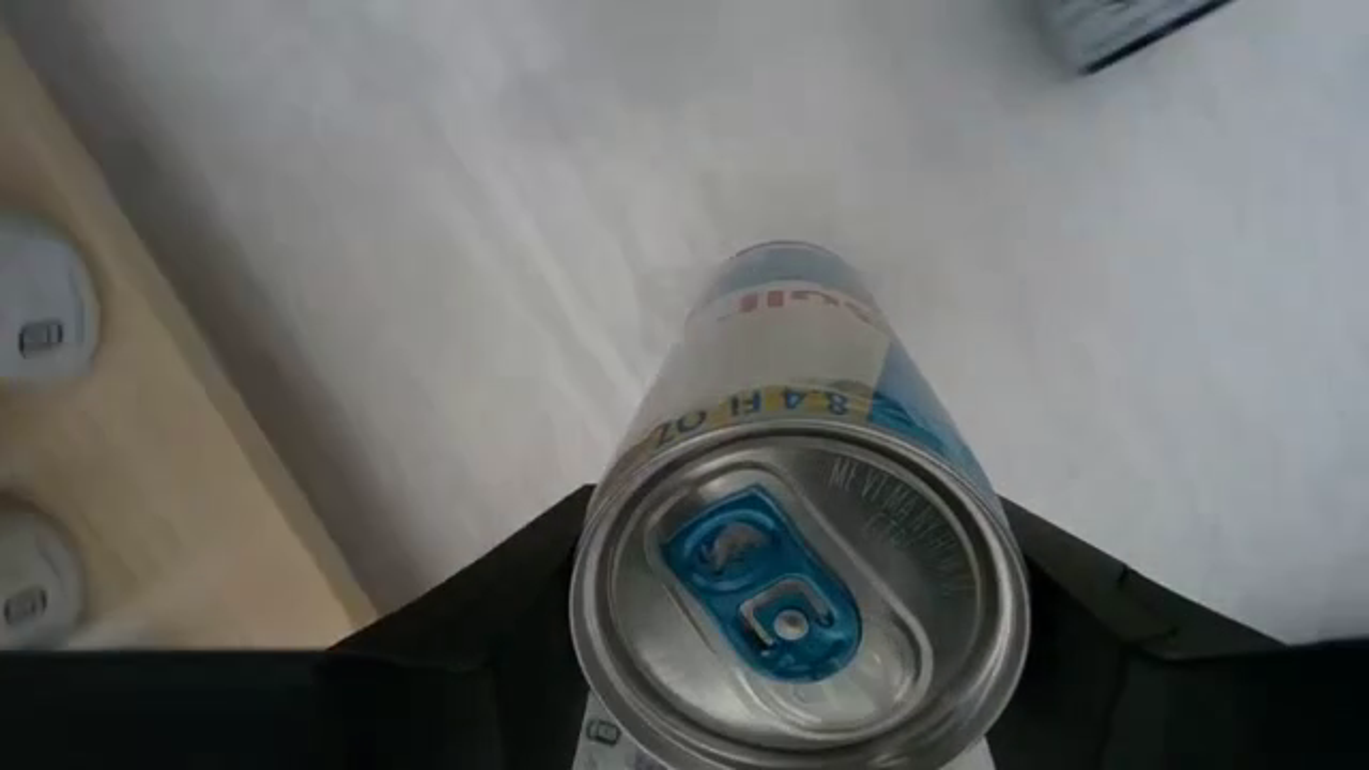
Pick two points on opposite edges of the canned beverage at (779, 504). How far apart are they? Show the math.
Physical size: about 4.4 cm
Edge pixels: (591, 504), (997, 504)
Size in pixels = 997 - 591 = 406 px
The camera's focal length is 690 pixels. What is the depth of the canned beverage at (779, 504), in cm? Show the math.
Distance from the camera = focal length * physical size / size in pixels = 690 * 4.4 / 406 = 7.5 cm
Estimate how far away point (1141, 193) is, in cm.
20.7
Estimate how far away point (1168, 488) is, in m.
0.225
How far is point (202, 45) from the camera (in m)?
0.228
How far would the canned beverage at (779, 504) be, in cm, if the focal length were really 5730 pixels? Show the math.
Distance from the camera = focal length * physical size / size in pixels = 5730 * 4.4 / 406 = 62.1 cm
